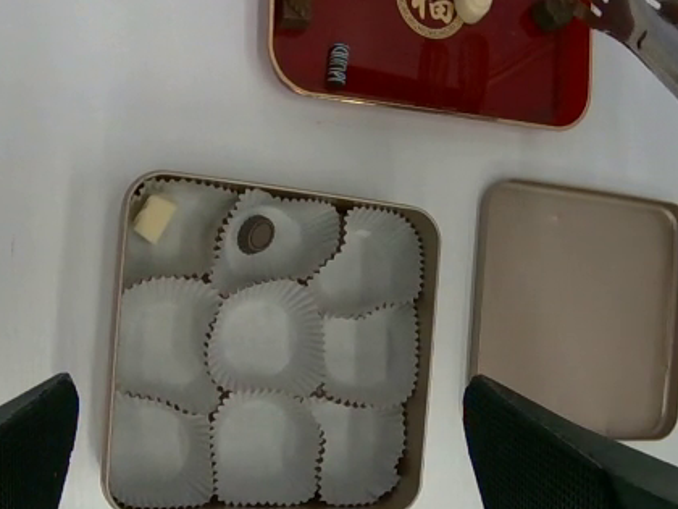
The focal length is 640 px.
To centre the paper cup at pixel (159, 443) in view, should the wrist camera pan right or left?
left
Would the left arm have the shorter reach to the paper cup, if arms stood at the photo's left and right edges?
yes
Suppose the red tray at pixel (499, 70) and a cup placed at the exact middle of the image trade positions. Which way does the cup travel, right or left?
right
